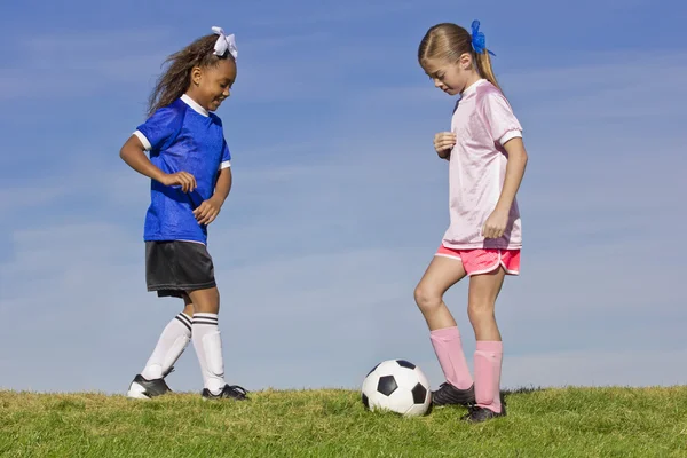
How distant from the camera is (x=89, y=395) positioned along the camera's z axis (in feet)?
29.0

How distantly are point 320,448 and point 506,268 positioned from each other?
2.01m

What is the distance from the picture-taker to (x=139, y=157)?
8.01 meters

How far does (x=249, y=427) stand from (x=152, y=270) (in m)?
1.88

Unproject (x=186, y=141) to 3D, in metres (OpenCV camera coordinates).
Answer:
(-1.42, -0.79, 8.27)

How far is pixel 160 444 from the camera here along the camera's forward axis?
22.1ft

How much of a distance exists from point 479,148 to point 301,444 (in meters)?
2.67

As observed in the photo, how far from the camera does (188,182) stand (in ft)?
25.6

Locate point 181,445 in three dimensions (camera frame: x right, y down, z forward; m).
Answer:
(-1.17, 1.57, 6.64)

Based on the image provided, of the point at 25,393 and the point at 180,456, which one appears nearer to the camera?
the point at 180,456

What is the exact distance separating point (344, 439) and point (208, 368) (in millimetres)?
1834

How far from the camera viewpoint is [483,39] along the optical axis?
750cm

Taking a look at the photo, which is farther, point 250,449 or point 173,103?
point 173,103

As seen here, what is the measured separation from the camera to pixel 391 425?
281 inches

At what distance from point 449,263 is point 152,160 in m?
2.85

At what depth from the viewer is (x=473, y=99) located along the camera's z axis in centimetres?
731

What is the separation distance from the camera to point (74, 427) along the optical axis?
7.30m

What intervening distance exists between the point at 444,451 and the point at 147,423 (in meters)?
2.40

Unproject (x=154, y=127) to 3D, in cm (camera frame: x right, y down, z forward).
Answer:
(-169, -91, 820)

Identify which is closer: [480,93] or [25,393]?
[480,93]

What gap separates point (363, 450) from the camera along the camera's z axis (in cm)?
648
